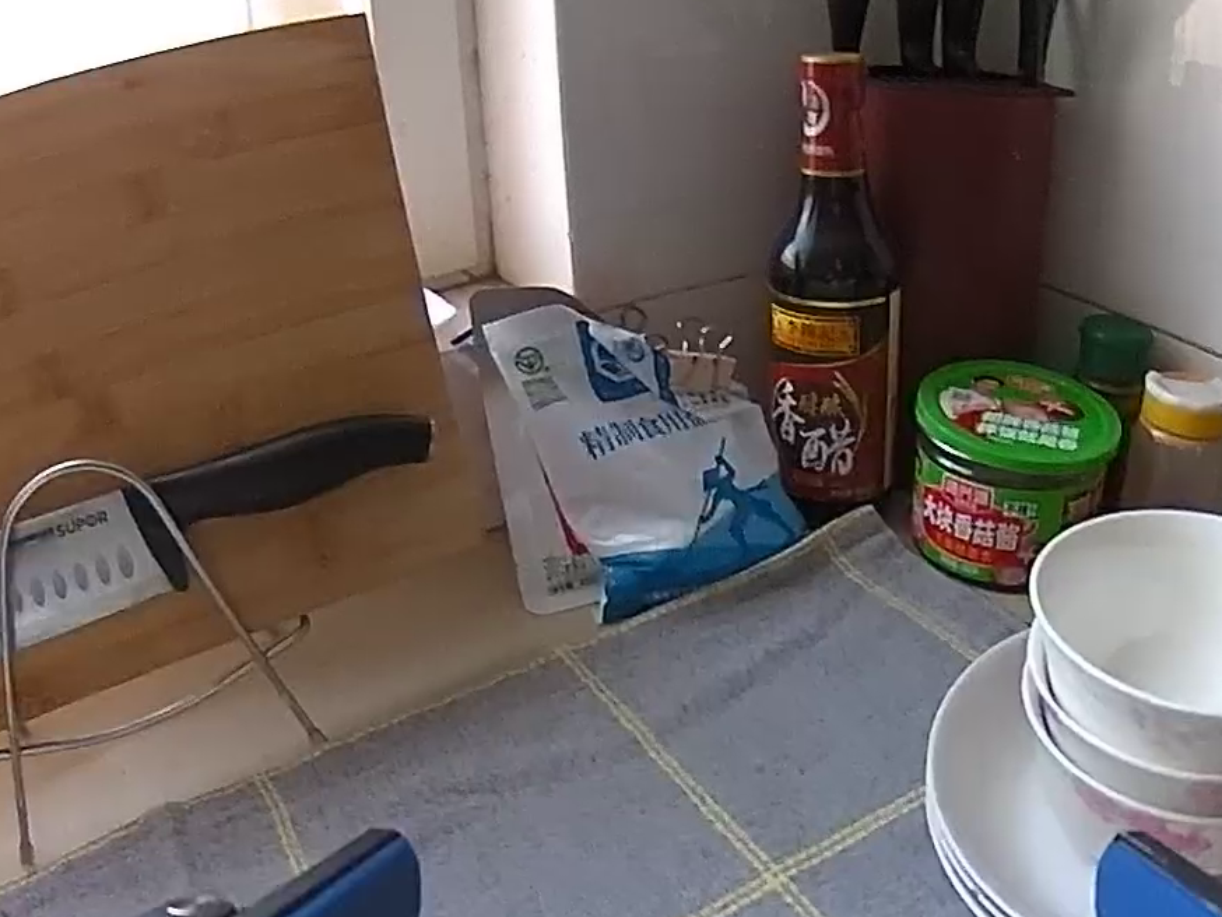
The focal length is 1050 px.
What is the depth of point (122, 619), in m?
0.357
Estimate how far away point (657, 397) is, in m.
0.502
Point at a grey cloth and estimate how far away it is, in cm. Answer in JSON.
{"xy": [688, 900], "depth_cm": 34.9}
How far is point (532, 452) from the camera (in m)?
0.489
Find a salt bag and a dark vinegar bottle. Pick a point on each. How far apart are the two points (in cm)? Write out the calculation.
Salt bag: pixel (666, 484), depth ≈ 48.3 cm
Dark vinegar bottle: pixel (836, 295), depth ≈ 48.6 cm
Difference across the image ≈ 12.1 cm
Depth difference = 48.6 − 48.3 = 0.3 cm
Total distance = √(difference across the image² + depth difference²) = √(12.1² + 0.3²) = 12.1 cm
